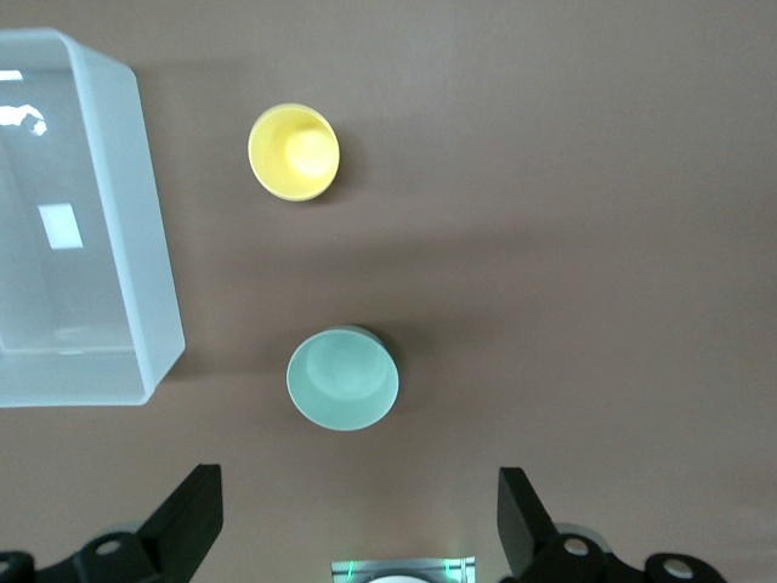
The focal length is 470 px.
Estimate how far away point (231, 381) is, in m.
0.561
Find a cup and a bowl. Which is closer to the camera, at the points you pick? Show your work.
Cup: at (293, 152), depth ~ 47.1 cm
Bowl: at (342, 378), depth ~ 55.6 cm
Compare the depths: 47.1 < 55.6
Closer to the camera: cup
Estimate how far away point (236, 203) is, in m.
0.491
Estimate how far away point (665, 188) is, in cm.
47.8
